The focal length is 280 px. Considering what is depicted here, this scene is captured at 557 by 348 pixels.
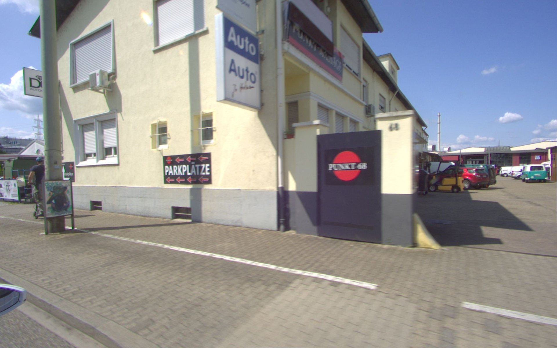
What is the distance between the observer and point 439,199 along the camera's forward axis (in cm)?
1428

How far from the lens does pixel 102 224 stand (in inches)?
312

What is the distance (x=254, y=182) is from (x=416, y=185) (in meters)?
3.48

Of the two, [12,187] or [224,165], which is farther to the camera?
[12,187]

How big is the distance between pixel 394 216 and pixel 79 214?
33.6 feet

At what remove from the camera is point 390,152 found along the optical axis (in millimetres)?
5129

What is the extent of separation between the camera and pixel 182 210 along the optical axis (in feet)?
27.6

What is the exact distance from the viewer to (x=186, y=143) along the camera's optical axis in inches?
317

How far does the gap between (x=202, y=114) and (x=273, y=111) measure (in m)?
2.30

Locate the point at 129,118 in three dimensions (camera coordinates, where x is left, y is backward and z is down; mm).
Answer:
(4950, -9423, -1948)

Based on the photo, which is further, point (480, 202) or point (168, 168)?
point (480, 202)

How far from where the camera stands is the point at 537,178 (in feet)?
96.2

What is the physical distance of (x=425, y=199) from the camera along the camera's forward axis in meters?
14.0

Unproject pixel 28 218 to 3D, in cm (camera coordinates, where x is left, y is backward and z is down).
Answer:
(826, -939, 125)

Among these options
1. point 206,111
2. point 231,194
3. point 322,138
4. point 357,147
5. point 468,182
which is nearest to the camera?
point 357,147

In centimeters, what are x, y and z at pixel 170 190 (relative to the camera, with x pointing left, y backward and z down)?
(319, -839, 31)

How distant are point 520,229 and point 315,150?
543 centimetres

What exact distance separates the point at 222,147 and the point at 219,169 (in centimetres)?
55

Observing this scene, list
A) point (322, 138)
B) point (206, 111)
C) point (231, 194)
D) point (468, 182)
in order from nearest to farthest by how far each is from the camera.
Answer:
point (322, 138), point (231, 194), point (206, 111), point (468, 182)

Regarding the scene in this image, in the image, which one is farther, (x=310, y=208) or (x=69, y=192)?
(x=69, y=192)

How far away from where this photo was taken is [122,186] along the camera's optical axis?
975 cm

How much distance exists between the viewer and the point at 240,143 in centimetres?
700

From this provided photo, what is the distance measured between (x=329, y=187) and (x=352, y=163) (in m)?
0.65
